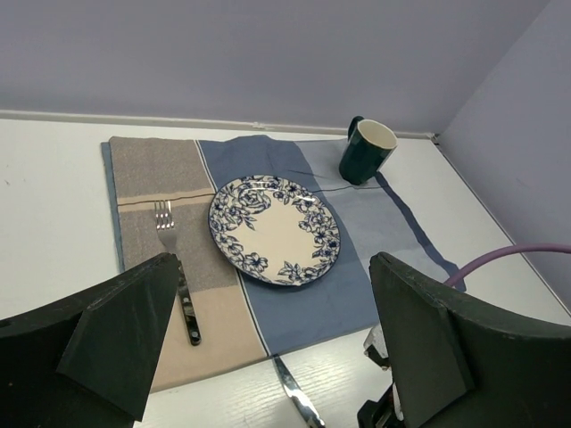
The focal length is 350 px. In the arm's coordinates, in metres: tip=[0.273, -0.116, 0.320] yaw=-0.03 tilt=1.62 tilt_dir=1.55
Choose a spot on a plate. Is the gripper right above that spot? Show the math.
Plate: at (272, 227)
Going straight down, the gripper lands at: (194, 419)
Offset right in the image ≈ 0.076 m
Offset up in the image ≈ 0.277 m
Image right, in the arm's axes = (cos(yaw), sin(yaw)) = (cos(-0.03), sin(-0.03)) = (1.000, -0.030)
Image up, in the arm's axes = (-sin(yaw), cos(yaw)) = (0.030, 1.000)
Move = offset right × image right + offset up × image up = 0.076 × (1.000, -0.030) + 0.277 × (0.030, 1.000) = (0.084, 0.275) m
Goal = tip + move = (0.273, -0.116) + (0.084, 0.275) = (0.357, 0.159) m
Length of the move = √(0.084² + 0.275²) = 0.288 m
Lined up (within 0.02 m)? 0.288 ≥ 0.02, so no
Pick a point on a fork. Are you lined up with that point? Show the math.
Fork: at (163, 213)
Going straight down, the gripper lands at: (194, 419)
Offset right in the image ≈ -0.091 m
Offset up in the image ≈ 0.261 m
Image right, in the arm's axes = (cos(yaw), sin(yaw)) = (cos(-0.03), sin(-0.03)) = (1.000, -0.030)
Image up, in the arm's axes = (-sin(yaw), cos(yaw)) = (0.030, 1.000)
Move = offset right × image right + offset up × image up = -0.091 × (1.000, -0.030) + 0.261 × (0.030, 1.000) = (-0.083, 0.264) m
Goal = tip + move = (0.273, -0.116) + (-0.083, 0.264) = (0.190, 0.148) m
Length of the move = √((-0.083)² + 0.264²) = 0.277 m
Lined up (within 0.02 m)? 0.277 ≥ 0.02, so no
